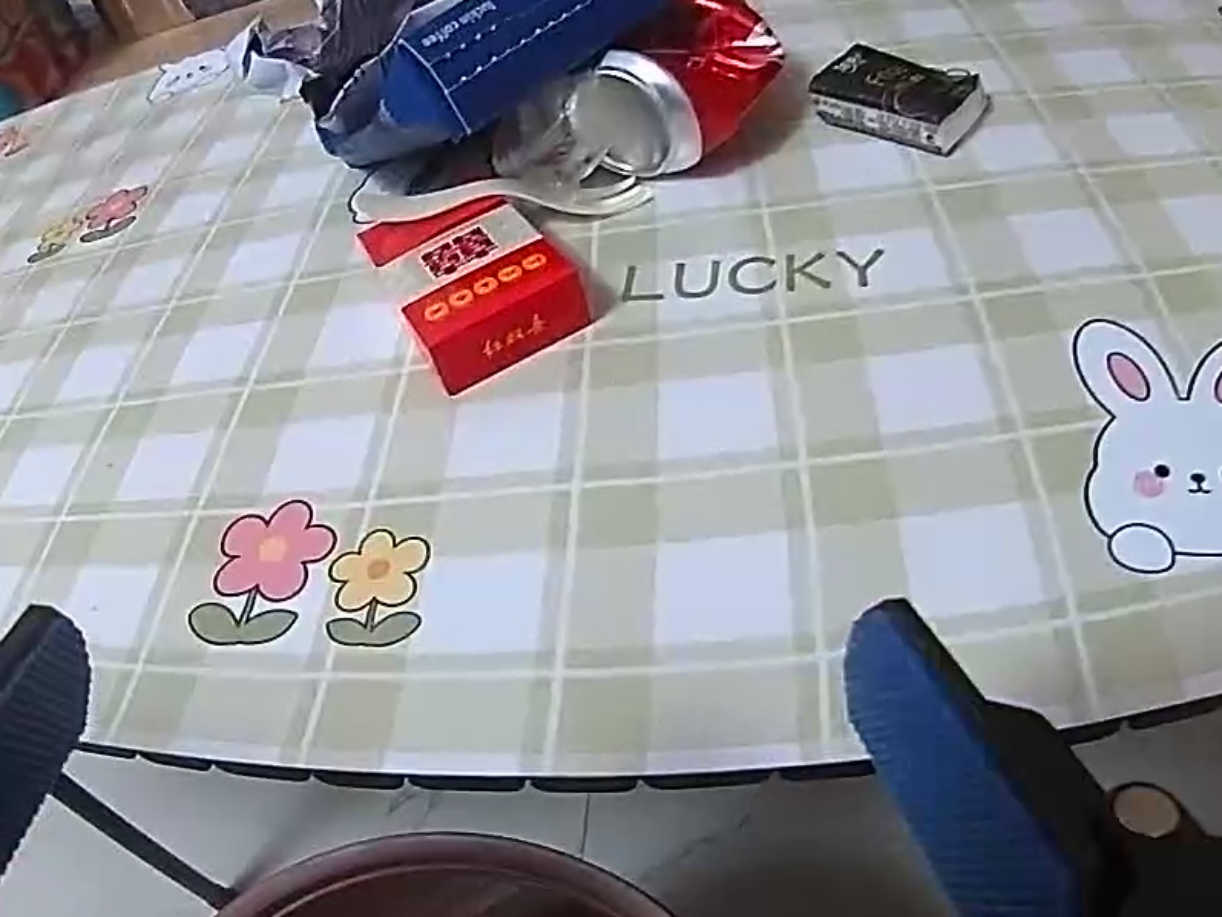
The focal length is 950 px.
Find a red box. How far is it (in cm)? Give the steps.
Pixel: (485, 281)
Edge pixels: (404, 315), (548, 239)
Apparent size = √((548 - 404)² + (315 - 239)²) = 163 px
Real size ≈ 5.6 cm
Depth = focal length × real size / apparent size = 950 × 5.6 / 163 = 32.6 cm
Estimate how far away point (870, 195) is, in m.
0.33
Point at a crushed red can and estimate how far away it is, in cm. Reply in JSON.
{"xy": [684, 89], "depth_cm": 34.0}
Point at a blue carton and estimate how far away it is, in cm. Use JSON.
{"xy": [514, 28], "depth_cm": 33.3}
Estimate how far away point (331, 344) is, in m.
0.36
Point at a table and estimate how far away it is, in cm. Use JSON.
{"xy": [929, 368], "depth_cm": 26.2}
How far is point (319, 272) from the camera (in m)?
0.40
